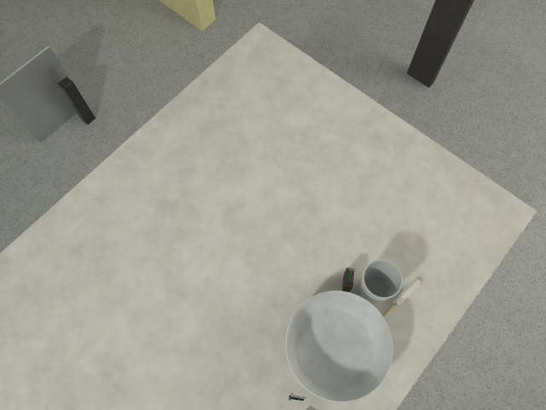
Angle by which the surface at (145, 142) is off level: 0°
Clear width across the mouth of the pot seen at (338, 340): 209 millimeters
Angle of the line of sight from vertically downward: 23°
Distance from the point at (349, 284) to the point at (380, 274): 79 millimeters
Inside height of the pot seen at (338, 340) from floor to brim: 83 millimeters
